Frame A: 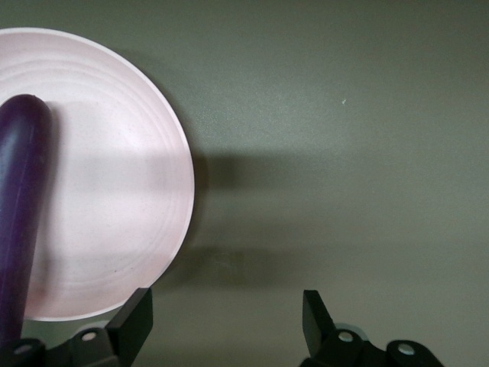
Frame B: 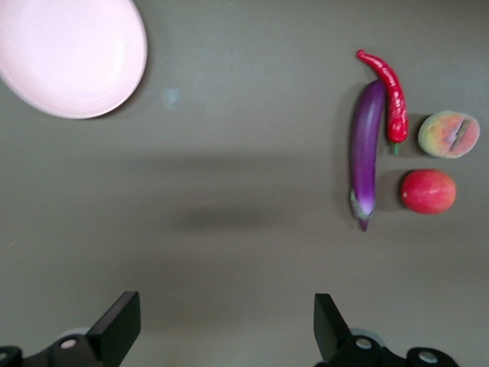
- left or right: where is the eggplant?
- right
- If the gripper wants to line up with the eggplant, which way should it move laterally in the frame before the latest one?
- left
